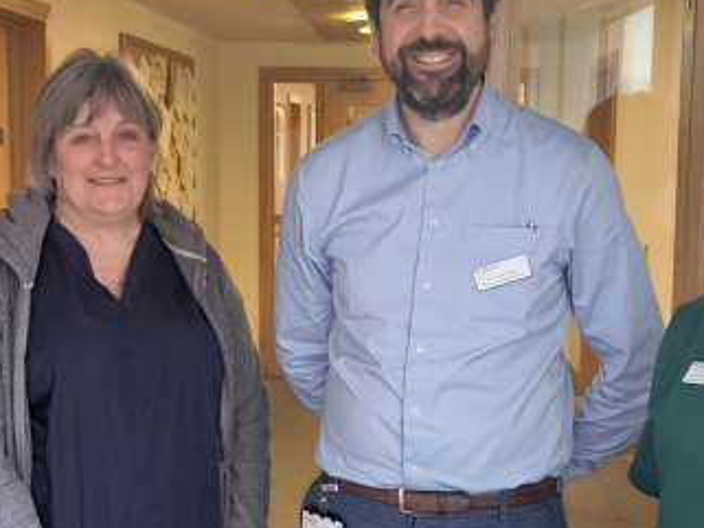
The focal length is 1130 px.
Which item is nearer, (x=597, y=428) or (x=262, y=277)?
(x=597, y=428)

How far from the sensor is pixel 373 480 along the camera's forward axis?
1861mm

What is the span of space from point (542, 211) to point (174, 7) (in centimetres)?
610

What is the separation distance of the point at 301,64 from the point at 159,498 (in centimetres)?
830

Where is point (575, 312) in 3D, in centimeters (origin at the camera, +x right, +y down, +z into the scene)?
(38, 8, 199)

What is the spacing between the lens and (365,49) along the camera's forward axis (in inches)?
395

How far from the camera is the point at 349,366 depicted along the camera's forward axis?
1.92 meters

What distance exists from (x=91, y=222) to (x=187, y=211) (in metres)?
6.66

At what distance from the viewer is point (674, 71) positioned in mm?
2362

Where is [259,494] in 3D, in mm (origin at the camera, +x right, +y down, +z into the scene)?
(-173, 432, 2099)

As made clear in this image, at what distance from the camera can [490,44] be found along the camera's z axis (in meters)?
1.97

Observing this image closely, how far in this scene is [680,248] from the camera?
90.7 inches

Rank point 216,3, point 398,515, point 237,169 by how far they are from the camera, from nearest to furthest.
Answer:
point 398,515, point 216,3, point 237,169

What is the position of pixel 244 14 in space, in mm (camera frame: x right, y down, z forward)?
(-757, -1744, 7950)

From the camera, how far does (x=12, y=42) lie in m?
5.41

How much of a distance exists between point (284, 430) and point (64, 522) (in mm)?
5924

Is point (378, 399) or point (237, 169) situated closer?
point (378, 399)

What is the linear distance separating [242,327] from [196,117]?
23.0 feet

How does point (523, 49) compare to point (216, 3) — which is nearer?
point (523, 49)

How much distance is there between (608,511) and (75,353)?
1.31m

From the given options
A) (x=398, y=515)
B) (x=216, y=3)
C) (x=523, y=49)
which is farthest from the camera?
(x=216, y=3)

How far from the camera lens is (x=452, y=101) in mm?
1879

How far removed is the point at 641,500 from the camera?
2.41 meters
